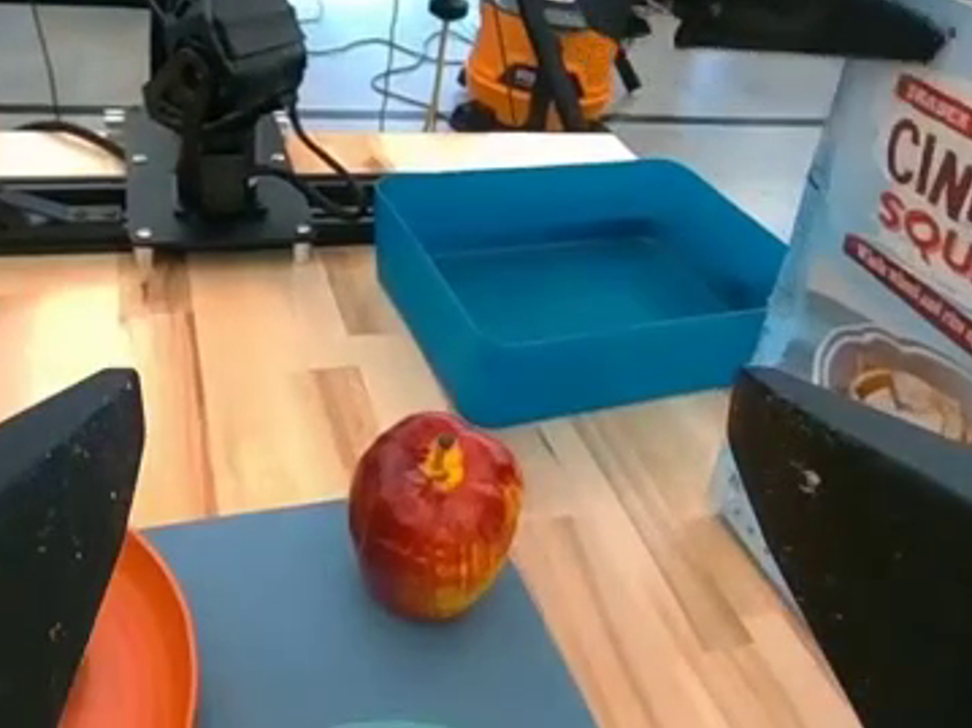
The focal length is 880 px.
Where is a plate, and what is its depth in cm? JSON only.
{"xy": [134, 645], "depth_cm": 33.9}
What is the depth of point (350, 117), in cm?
278.2
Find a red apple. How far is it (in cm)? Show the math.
Pixel: (434, 499)
Edge pixels: (397, 613), (462, 420)
Span in pixels = √((462 - 397)² + (613 - 420)²) = 204 px
True span ≈ 8.5 cm
Depth = focal length · true span / span in pixels = 880 · 8.5 / 204 = 36.7 cm
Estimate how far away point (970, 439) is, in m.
0.295
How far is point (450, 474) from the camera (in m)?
0.349
